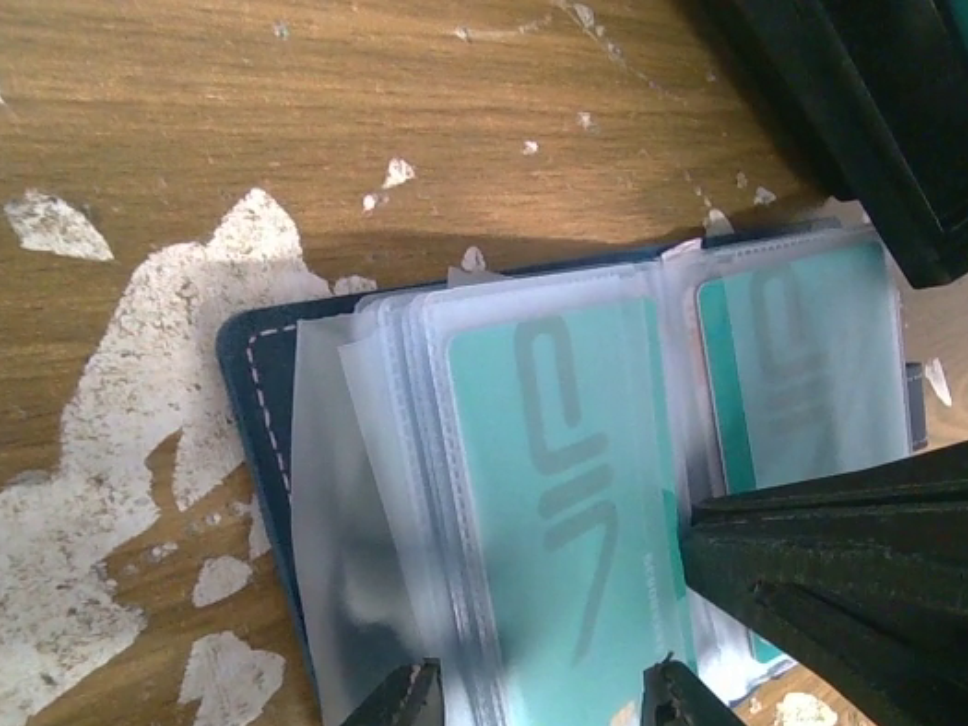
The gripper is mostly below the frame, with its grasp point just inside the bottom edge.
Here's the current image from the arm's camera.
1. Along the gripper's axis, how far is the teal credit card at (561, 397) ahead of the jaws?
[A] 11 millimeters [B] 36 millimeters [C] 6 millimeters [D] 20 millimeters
B
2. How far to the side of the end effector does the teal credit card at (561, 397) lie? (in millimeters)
Right 3 millimeters.
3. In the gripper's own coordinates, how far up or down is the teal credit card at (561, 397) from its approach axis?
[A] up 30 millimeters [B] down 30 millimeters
A
